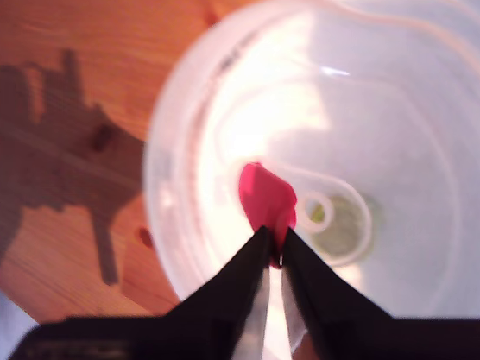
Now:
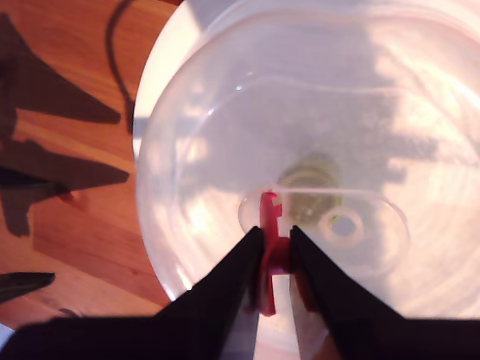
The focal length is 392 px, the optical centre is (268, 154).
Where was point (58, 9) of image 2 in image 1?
[151, 82]
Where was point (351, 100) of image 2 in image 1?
[390, 135]
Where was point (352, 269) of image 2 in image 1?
hidden
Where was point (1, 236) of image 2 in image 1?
[98, 281]
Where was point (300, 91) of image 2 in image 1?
[339, 129]
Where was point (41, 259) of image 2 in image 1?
[126, 303]
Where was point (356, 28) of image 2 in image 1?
[385, 65]
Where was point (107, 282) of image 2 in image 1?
hidden
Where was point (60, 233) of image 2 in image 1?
[142, 278]
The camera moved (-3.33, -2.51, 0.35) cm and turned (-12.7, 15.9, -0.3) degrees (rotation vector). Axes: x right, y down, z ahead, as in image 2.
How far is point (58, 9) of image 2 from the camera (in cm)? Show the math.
In image 1: (151, 82)
Lens distortion: small
Corrected for the turn = (151, 82) rotated by (12.7, -15.9, 0.3) degrees = (3, -33)
Parallax in x = 3 - 58 = -55 px
Pixels from centre = 3 - 268 = -265 px
Depth = (focal length · move right - pixels from centre · move ahead) / parallax = (392 · (-3.33) - (-265) · 0.35) / (-55) = (-1305.36 - (-92.75)) / (-55) = -1212.61 / (-55) = 22.0 cm
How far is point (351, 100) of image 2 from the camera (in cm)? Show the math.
In image 1: (390, 135)
Lens distortion: small
Corrected for the turn = (390, 135) rotated by (12.7, -15.9, 0.3) degrees = (280, 48)
Parallax in x = 280 - 351 = -71 px
Pixels from centre = 280 - 268 = 12 px
Depth = (focal length · move right - pixels from centre · move ahead) / parallax = (392 · (-3.33) - 12 · 0.35) / (-71) = (-1305.36 - 4.2) / (-71) = -1309.56 / (-71) = 18.4 cm
